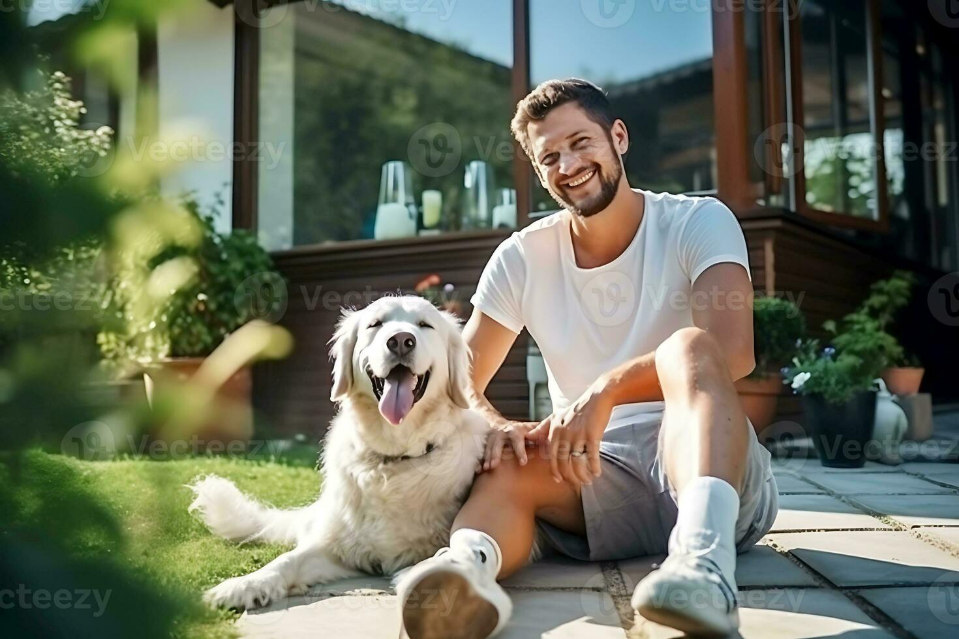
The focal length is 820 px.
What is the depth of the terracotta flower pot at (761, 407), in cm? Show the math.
Edges: (758, 376), (758, 434)
True size ≈ 32.9 cm
Size in pixels = 434 - 376 = 58 px
Depth = focal length · true size / size in pixels = 820 · 32.9 / 58 = 465.1 cm
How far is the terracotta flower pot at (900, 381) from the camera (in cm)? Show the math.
Edges: (881, 375), (923, 375)
True size ≈ 25.7 cm
Size in pixels = 923 - 881 = 42 px
Depth = focal length · true size / size in pixels = 820 · 25.7 / 42 = 501.8 cm
